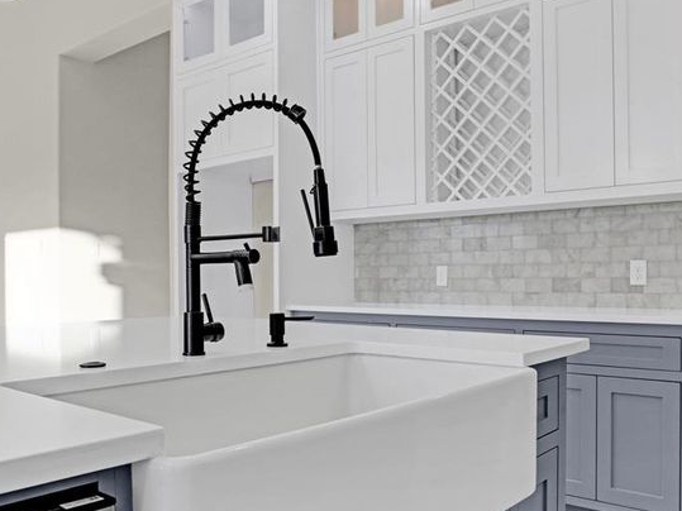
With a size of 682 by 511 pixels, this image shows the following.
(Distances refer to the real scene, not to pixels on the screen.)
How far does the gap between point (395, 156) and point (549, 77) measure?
2.88 feet

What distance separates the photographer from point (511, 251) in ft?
12.1

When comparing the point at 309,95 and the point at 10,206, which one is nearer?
the point at 309,95

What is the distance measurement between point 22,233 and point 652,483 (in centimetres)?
475

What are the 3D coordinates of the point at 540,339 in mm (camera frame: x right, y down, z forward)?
(428, 181, 1526)

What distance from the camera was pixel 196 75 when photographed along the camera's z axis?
167 inches

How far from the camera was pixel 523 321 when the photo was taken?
9.55 ft

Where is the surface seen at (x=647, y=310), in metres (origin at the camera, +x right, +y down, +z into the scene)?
(1.31, 0.24, 3.05)

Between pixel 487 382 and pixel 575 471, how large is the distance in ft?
6.54

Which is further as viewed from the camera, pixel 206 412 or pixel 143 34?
pixel 143 34

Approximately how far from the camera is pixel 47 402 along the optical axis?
0.85 meters

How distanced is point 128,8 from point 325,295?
2443mm

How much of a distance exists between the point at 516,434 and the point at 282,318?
0.56 meters

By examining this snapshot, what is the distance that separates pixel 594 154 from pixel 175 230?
272 cm

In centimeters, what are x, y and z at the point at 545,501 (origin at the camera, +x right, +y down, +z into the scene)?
(41, 49, 142)

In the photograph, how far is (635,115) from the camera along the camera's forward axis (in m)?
2.98

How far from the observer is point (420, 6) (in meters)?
3.66

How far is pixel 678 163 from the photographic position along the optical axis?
2868mm

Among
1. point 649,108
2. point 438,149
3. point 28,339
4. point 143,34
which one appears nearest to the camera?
point 28,339

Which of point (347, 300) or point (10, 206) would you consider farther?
point (10, 206)

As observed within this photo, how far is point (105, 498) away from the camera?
66 centimetres

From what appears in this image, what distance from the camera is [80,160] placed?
5.35 m

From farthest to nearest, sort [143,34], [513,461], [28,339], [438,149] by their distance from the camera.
[143,34], [438,149], [28,339], [513,461]
